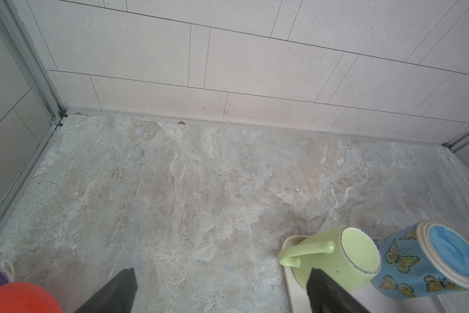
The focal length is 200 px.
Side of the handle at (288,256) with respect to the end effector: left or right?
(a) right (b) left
(a) right
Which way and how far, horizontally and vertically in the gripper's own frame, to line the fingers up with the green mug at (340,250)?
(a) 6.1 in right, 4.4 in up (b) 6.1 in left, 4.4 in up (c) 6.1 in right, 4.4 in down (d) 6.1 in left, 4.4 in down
(c) 6.1 in right, 4.4 in down
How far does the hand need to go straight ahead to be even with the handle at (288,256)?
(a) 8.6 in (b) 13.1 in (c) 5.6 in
(c) 5.6 in
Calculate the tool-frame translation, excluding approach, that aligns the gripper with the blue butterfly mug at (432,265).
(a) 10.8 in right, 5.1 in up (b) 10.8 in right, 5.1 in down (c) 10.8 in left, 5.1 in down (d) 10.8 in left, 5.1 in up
(b) 10.8 in right, 5.1 in down
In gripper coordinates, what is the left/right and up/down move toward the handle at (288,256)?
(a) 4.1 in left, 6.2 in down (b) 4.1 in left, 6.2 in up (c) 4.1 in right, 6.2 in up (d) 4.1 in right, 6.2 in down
(d) 4.1 in right, 6.2 in down
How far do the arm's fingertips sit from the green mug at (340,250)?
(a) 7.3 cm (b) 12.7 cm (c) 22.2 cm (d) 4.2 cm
(c) 22.2 cm
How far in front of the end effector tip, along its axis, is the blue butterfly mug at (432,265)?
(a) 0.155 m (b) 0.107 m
(b) 0.107 m
